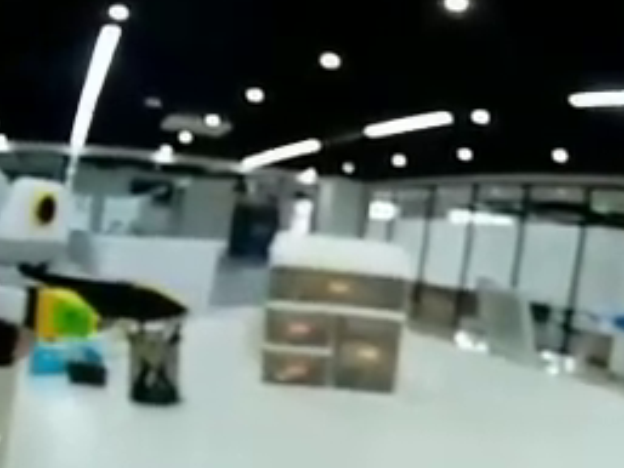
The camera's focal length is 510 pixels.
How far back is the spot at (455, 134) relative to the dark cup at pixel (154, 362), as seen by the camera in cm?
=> Roughly 503.3 cm.
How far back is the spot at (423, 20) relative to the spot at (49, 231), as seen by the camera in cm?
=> Roughly 327.0 cm.
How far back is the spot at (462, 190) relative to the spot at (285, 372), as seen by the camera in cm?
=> Roughly 488.4 cm.
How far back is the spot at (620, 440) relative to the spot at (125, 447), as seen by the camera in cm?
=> Roughly 10.5 cm.
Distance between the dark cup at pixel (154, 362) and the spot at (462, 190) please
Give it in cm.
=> Roughly 538.8 cm.
